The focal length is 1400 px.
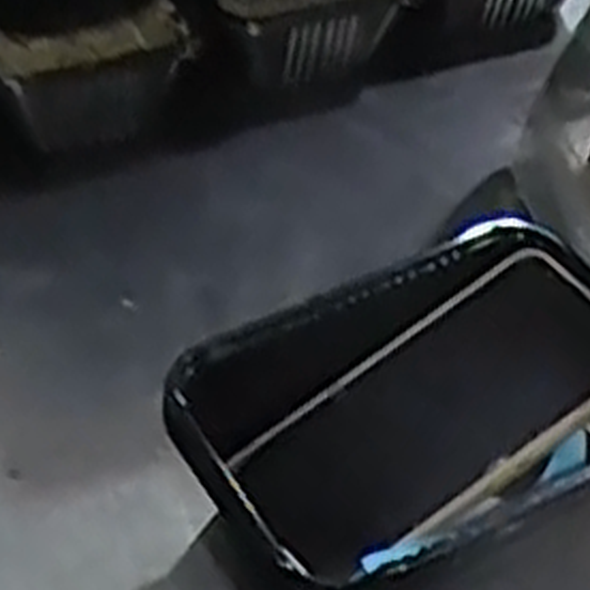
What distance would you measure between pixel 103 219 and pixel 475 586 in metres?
0.261

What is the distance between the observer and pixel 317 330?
21.64 inches

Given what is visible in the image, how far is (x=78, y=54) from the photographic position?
66.8cm

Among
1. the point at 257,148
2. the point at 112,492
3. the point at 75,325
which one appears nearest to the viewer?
the point at 112,492

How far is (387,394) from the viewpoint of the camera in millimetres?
552

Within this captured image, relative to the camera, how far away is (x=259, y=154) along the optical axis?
28.30 inches

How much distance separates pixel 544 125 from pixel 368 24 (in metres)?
0.116

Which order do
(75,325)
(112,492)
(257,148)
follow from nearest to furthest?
(112,492), (75,325), (257,148)

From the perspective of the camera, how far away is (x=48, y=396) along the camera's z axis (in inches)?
24.31

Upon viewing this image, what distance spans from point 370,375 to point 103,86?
219 millimetres

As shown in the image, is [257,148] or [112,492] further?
[257,148]

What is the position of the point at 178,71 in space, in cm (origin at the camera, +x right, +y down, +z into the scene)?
(-5.8, -11.2, 69.7)

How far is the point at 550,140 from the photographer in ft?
2.176

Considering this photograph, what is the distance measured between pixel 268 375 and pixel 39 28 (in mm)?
234

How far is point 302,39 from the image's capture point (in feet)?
2.317

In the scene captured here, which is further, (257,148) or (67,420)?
(257,148)

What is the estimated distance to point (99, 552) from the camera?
0.555 metres

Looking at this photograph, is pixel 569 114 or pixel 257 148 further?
pixel 257 148

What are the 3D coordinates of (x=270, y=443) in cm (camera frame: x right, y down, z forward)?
(-1.0, 5.8, 55.0)

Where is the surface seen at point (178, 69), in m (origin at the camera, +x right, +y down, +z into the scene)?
(-0.058, -0.113, 0.695)

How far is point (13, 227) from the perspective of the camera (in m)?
0.696

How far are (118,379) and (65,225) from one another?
0.110 m

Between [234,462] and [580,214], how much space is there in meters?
0.203
